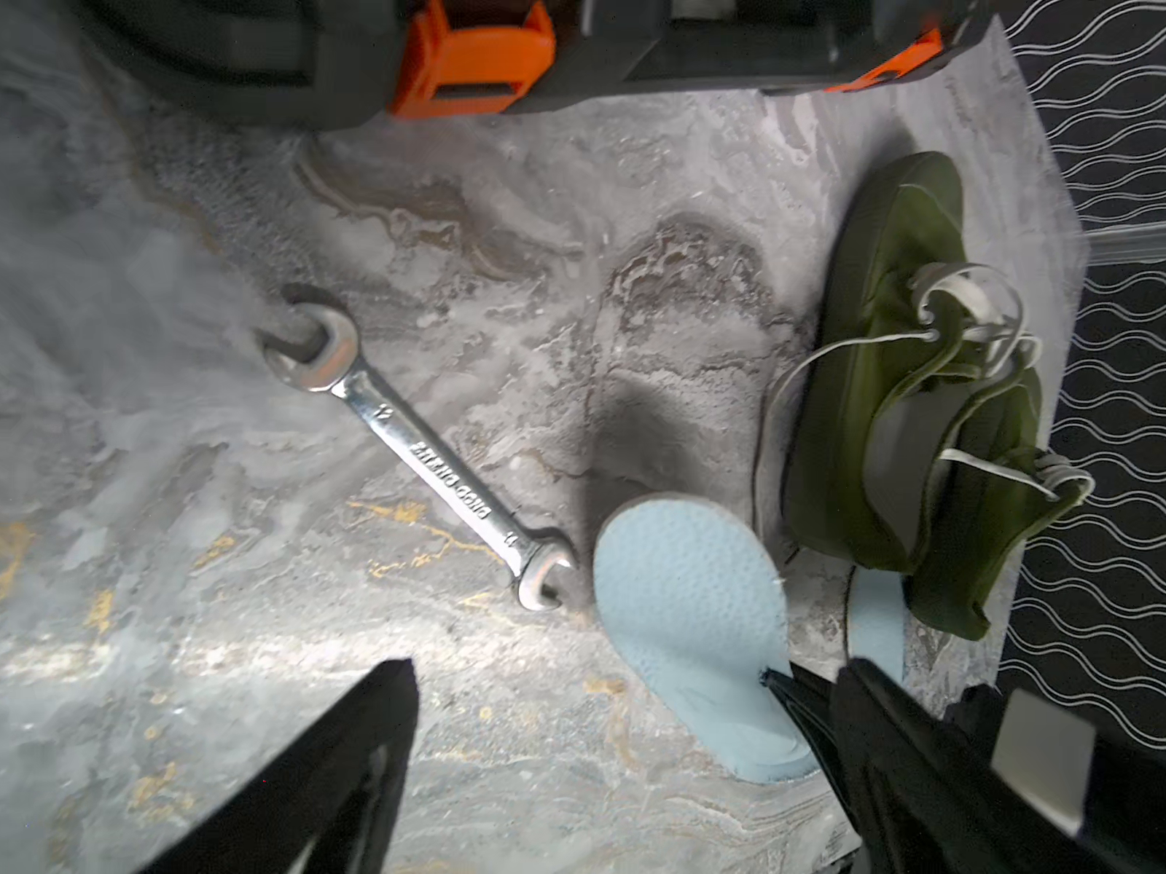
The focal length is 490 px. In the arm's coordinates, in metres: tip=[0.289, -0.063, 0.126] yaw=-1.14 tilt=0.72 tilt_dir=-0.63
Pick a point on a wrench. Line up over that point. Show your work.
Wrench: at (423, 456)
Going straight down, the gripper lands at: (440, 517)
Error right in the picture ≈ -0.006 m
Error up in the picture ≈ 0.025 m
Picture right, in the arm's axes = (cos(yaw), sin(yaw)) = (cos(-1.14), sin(-1.14)) = (0.418, -0.909)
Picture up, in the arm's axes = (-sin(yaw), cos(yaw)) = (0.909, 0.418)
Move = error right · picture right + error up · picture up = -0.006 · (0.418, -0.909) + 0.025 · (0.909, 0.418) = (0.020, 0.016) m
Goal = tip + move = (0.289, -0.063) + (0.020, 0.016) = (0.309, -0.047) m
Length of the move = √(0.020² + 0.016²) = 0.026 m
Already lined up (within 0.02 m)? 0.026 ≥ 0.02, so no
